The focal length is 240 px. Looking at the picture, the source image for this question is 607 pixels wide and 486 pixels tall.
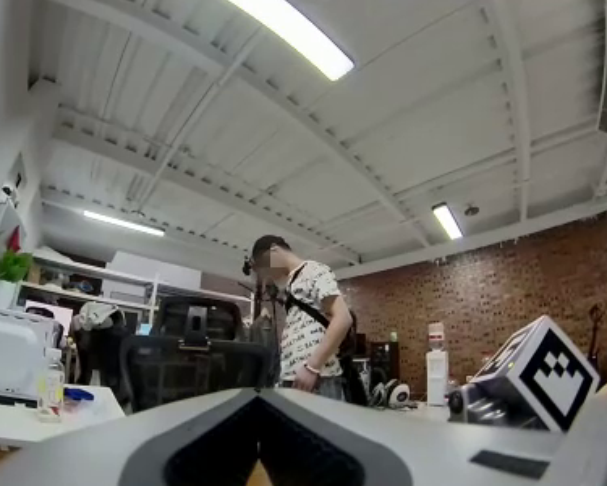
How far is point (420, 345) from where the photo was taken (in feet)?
12.678

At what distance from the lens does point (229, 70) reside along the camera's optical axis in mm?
1378

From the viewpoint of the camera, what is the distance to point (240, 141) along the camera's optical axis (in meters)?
2.269

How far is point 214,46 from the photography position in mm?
1385

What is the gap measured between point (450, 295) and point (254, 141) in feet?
12.457

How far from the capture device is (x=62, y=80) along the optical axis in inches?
47.44

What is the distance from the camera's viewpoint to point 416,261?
4.338 meters

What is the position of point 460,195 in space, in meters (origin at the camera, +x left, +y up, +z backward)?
(-2.090, 0.647, -3.104)

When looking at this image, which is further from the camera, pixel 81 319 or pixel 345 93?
pixel 345 93

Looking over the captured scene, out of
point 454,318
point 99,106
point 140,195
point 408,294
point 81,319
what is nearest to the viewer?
point 81,319

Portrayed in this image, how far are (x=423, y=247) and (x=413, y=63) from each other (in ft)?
11.160

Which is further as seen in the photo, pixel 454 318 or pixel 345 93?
pixel 454 318

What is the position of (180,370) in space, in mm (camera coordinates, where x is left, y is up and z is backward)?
(378, -406, -645)

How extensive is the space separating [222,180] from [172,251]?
6.297ft

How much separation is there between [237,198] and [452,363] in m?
4.087

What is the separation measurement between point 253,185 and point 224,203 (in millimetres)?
424

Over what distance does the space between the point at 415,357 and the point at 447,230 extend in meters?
2.125

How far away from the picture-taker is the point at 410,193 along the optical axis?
120.84 inches

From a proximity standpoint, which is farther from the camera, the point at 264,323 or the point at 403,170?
the point at 403,170

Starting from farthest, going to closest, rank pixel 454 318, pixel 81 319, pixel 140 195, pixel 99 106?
pixel 454 318, pixel 140 195, pixel 99 106, pixel 81 319

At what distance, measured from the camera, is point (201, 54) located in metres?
1.269

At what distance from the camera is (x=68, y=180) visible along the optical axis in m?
2.252

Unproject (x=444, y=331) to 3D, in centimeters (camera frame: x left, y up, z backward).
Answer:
(-234.7, -137.3, -372.8)
